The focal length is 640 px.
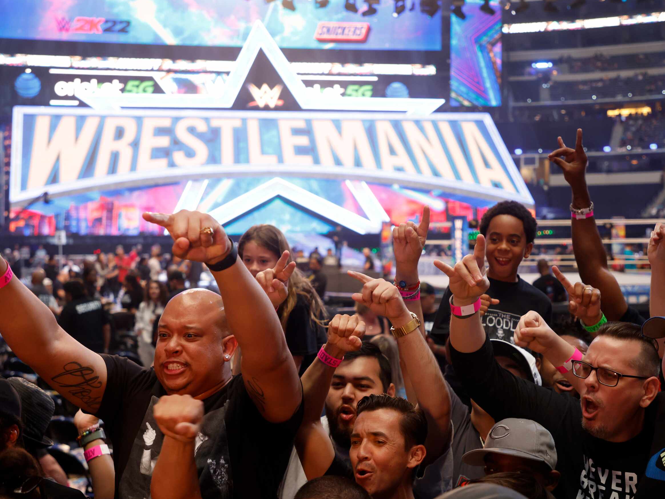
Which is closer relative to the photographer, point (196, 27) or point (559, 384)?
point (559, 384)

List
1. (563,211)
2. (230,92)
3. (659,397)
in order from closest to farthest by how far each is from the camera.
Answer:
(659,397), (230,92), (563,211)

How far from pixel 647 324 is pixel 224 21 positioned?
533 inches

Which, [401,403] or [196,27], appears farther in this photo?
[196,27]

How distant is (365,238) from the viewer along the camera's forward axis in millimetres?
15543

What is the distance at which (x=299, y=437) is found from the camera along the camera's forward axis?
1721 mm

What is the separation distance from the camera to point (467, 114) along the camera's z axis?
1302cm

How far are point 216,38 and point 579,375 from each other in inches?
525

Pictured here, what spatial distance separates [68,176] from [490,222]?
10.7 m

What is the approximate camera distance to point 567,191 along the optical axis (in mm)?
21759

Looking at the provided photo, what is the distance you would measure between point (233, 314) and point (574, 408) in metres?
1.12

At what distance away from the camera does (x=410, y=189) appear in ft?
45.8

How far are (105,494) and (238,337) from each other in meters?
1.02

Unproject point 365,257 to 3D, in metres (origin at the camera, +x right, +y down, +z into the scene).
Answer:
(0.73, 0.19, 14.41)

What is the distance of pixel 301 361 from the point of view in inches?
96.3

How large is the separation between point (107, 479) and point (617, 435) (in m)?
1.55

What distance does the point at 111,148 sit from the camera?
40.3 feet

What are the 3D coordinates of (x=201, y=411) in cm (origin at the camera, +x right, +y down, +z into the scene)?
(-26, 32, 124)

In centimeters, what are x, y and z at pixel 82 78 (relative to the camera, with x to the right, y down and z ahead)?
(-525, -359, 1332)

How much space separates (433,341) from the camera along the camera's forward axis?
15.1 feet

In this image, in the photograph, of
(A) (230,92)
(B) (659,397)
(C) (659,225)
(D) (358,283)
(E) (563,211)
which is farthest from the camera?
(E) (563,211)

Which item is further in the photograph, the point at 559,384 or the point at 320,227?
the point at 320,227

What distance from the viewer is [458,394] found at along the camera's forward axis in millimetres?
2503
